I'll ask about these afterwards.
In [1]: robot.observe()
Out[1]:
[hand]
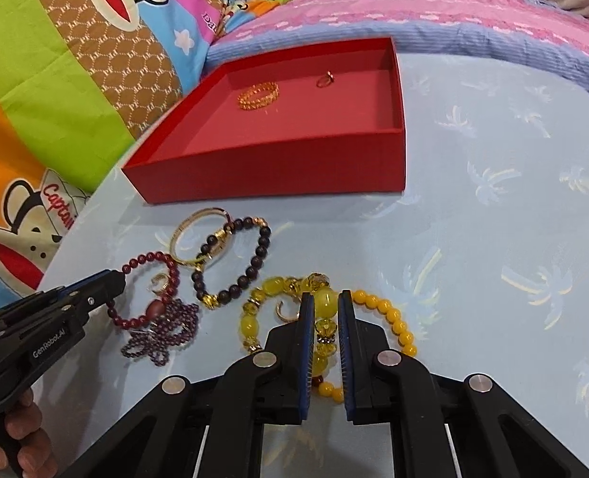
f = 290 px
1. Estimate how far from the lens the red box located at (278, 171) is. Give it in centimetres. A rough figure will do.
Roughly 20 cm.
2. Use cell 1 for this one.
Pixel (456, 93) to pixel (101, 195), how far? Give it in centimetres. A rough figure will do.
Roughly 45 cm.
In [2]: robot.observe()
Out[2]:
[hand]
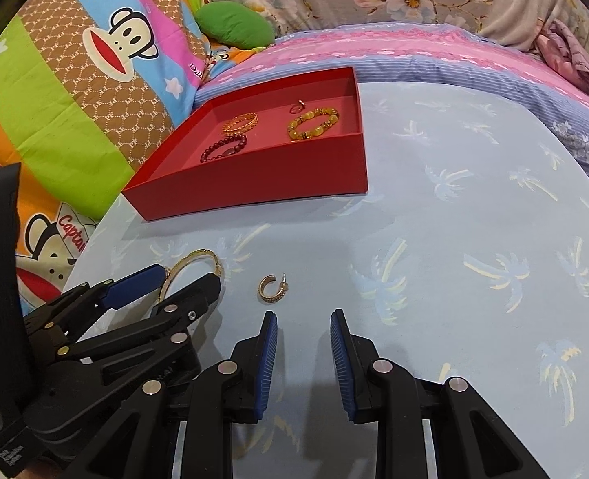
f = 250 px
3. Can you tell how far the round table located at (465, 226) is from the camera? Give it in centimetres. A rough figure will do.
Roughly 14 cm.
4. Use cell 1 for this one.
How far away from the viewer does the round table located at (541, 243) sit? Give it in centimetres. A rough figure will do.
Roughly 14 cm.
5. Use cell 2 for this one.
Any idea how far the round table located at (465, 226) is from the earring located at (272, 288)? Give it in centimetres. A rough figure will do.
Roughly 14 cm.
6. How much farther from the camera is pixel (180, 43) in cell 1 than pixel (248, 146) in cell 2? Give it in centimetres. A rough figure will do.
14 cm.
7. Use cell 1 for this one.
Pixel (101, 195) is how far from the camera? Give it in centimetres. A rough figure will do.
Roughly 33 cm.
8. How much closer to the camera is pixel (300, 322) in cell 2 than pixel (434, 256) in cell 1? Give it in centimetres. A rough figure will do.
2 cm.
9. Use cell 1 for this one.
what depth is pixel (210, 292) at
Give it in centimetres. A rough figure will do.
Roughly 19 cm.
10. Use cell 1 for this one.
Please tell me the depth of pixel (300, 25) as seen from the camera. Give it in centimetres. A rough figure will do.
Roughly 46 cm.
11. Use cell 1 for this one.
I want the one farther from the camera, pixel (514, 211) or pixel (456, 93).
Pixel (456, 93).
